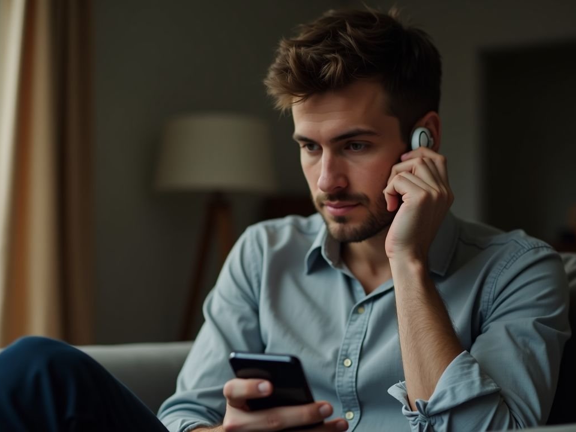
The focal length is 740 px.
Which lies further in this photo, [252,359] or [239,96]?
[239,96]

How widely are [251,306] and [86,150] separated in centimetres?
158

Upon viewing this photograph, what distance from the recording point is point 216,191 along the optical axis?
11.6ft

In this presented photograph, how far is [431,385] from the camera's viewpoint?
1.20 metres

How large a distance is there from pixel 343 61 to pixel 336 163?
20 centimetres

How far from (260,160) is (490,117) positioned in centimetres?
405

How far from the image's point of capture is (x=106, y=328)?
3.42m

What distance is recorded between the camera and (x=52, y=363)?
1.06m

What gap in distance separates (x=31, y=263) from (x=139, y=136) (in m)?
1.03

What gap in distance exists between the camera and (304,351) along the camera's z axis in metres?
1.49

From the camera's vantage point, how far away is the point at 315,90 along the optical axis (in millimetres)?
1483

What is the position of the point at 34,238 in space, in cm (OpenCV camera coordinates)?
(-92, 8, 275)

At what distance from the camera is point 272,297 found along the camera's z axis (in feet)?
5.21

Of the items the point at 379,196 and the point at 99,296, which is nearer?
the point at 379,196

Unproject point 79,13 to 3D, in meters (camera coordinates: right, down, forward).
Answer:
(-0.81, -0.79, 2.94)

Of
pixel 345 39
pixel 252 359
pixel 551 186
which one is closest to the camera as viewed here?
pixel 252 359

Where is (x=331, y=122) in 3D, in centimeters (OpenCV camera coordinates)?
(9, -19, 147)

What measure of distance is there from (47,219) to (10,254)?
185mm

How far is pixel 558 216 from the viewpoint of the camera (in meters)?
6.56

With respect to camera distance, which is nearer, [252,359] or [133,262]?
[252,359]

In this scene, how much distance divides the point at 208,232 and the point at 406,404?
244cm

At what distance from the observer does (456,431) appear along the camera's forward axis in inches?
45.5

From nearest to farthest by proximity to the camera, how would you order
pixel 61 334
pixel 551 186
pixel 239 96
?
1. pixel 61 334
2. pixel 239 96
3. pixel 551 186
